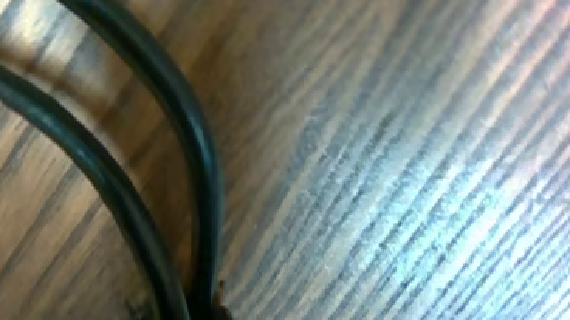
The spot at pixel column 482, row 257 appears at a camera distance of 10 centimeters.
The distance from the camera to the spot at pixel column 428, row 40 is 9 centimeters.
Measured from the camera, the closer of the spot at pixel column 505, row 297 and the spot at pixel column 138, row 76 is the spot at pixel column 138, row 76.
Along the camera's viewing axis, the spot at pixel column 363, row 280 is 10 centimeters out.
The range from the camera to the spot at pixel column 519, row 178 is 10 centimeters.
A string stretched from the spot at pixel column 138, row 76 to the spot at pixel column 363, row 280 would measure 6 centimeters.
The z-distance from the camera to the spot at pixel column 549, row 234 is 10 centimeters.
